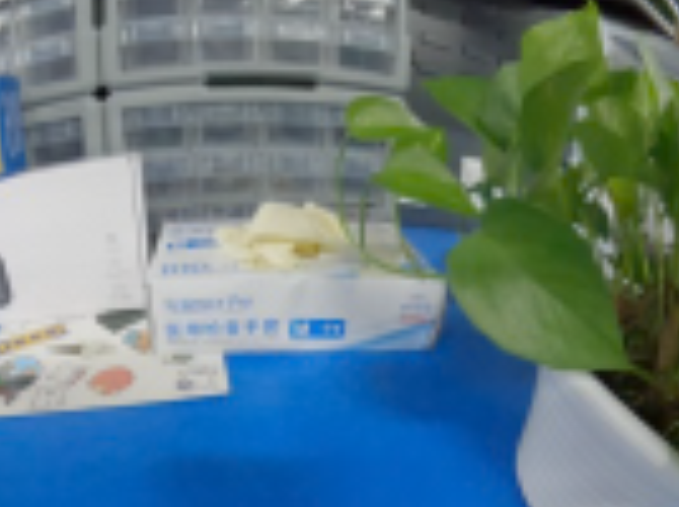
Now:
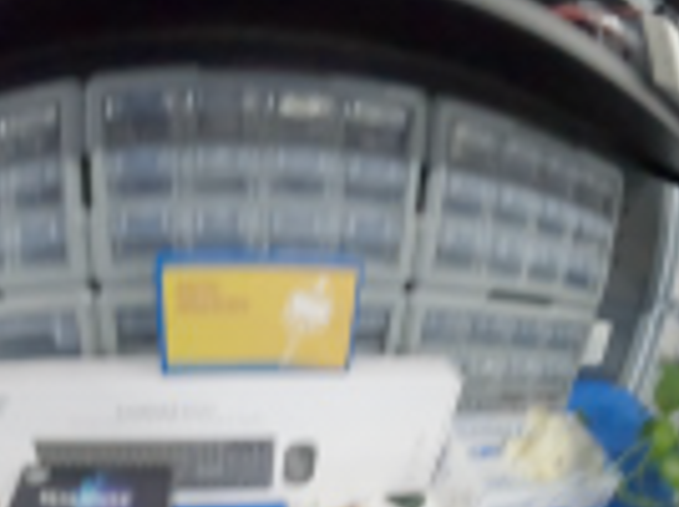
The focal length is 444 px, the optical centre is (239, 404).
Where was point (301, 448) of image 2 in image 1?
out of view
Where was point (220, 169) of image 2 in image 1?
out of view
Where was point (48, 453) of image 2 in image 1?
out of view
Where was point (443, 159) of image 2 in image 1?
out of view
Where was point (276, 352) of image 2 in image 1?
out of view
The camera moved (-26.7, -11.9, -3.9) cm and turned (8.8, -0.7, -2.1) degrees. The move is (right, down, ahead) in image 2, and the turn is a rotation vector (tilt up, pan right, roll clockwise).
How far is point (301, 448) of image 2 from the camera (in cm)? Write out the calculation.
Match in image 1: out of view, so can't triangulate
Depth ≈ 39.0 cm
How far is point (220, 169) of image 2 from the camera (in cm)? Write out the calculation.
Match in image 1: out of view, so can't triangulate
Depth ≈ 32.0 cm
